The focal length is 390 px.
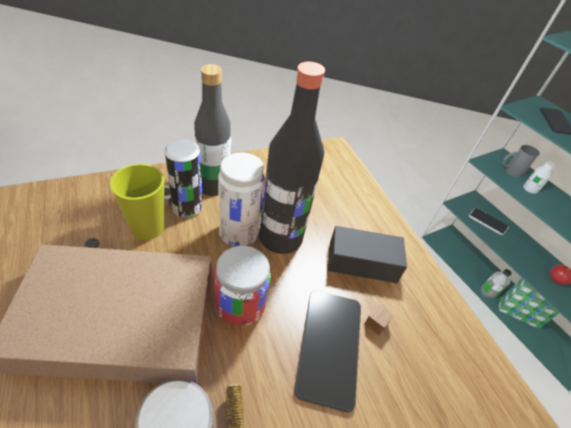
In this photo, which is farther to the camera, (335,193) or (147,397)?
(335,193)

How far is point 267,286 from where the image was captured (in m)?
0.504

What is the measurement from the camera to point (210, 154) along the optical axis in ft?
2.092

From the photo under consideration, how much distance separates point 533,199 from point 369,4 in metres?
1.724

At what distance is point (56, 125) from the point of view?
88.75 inches

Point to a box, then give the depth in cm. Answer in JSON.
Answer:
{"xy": [106, 316], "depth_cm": 47.4}

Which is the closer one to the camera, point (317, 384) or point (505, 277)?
point (317, 384)

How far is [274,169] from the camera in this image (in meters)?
0.523

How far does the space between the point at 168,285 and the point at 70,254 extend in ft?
0.494

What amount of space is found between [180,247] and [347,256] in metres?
0.264

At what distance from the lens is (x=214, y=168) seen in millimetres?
660

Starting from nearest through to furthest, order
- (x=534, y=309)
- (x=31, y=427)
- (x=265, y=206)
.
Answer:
(x=31, y=427) < (x=265, y=206) < (x=534, y=309)

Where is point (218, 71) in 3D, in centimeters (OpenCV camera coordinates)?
(-9.7, -20.6, 55.8)

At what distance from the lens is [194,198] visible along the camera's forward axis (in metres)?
0.635

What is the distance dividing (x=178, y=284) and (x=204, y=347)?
9.2 cm

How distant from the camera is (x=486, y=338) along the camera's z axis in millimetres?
585

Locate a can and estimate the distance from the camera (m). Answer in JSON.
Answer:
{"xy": [184, 177], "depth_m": 0.593}

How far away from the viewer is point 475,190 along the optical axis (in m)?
1.893

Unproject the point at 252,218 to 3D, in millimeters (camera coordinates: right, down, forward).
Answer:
(-51, 7, 591)

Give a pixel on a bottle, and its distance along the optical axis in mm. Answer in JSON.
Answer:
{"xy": [212, 130], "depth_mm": 605}
